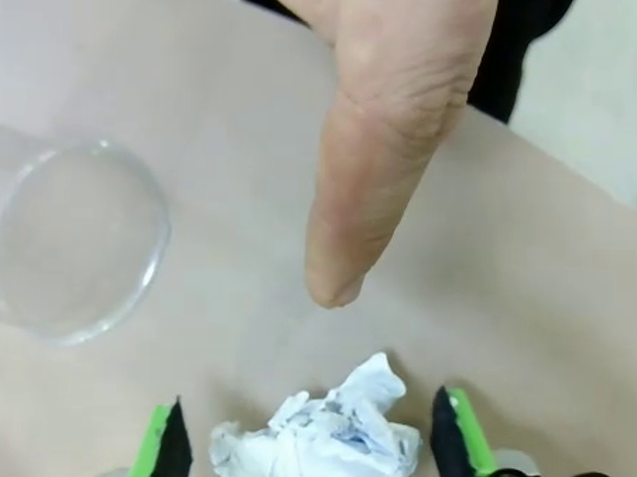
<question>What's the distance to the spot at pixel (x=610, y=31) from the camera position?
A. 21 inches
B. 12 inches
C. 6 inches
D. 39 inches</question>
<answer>D</answer>
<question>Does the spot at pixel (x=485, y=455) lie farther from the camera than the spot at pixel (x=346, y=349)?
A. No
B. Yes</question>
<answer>A</answer>
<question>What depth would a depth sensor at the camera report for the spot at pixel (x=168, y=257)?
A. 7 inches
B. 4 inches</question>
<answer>A</answer>
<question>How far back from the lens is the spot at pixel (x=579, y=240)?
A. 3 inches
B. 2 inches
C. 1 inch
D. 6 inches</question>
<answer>D</answer>
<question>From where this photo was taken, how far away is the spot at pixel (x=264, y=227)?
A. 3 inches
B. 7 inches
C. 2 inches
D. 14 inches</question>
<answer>B</answer>
